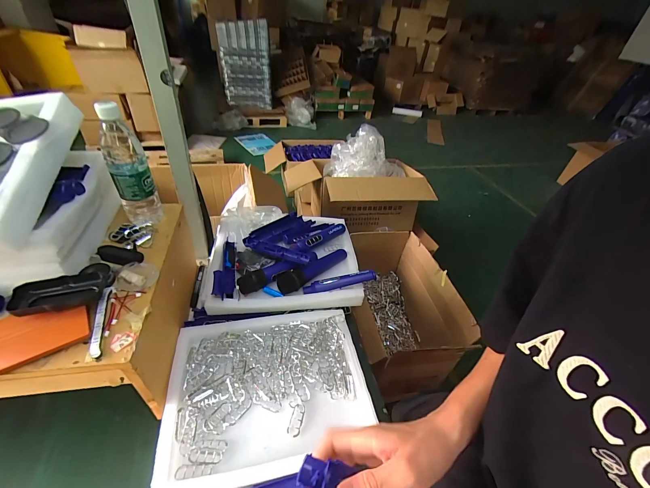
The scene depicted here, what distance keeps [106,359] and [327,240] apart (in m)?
0.527

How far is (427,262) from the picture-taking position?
1150mm

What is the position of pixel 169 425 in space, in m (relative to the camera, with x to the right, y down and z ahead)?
(-0.254, 0.297, 0.480)

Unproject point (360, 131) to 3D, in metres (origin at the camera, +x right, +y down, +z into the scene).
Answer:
(0.195, -0.614, 1.602)

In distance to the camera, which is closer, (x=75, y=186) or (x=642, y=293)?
(x=642, y=293)

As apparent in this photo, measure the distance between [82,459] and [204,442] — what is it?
19.6cm

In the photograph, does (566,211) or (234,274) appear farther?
(234,274)

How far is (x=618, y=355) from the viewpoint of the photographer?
21.5cm

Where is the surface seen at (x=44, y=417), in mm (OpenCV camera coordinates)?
(-479, 296, 502)

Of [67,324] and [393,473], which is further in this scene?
[67,324]

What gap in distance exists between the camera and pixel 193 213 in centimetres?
76.9

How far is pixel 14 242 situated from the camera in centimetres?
37.3

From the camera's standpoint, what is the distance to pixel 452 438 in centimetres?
28.3

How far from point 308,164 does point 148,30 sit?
1.157 metres

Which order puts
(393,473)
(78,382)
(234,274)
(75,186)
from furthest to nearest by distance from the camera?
(234,274) → (75,186) → (78,382) → (393,473)

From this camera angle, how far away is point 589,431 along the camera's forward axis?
229mm

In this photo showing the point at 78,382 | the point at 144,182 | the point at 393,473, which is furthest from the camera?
the point at 144,182

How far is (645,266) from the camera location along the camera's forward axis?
211 millimetres

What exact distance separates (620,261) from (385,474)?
0.257m

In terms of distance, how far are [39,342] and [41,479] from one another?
0.241 meters

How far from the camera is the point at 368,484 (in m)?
0.257

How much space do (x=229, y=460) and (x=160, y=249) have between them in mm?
379

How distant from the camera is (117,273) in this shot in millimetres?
498
